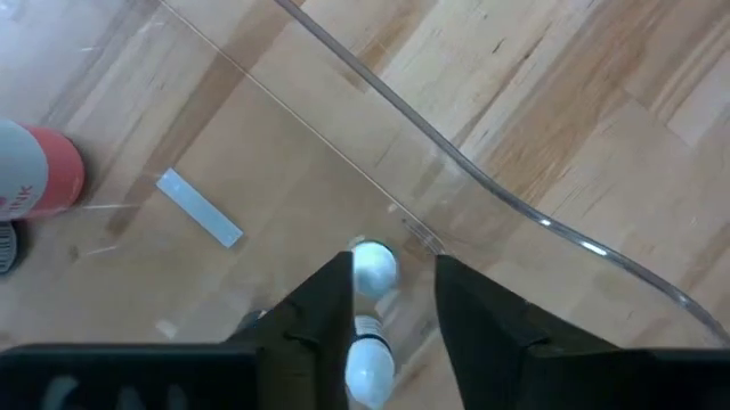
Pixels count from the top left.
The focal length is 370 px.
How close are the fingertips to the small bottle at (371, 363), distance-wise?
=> ~3.9 cm
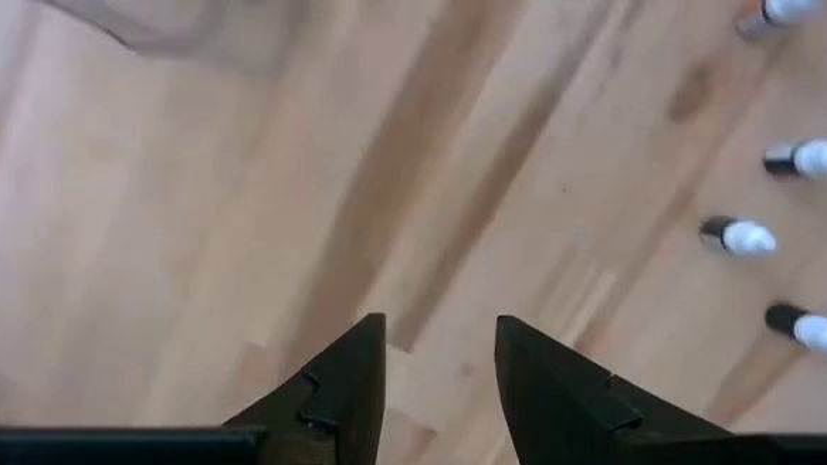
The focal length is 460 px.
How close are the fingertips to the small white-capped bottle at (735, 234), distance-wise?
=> ~21.6 cm
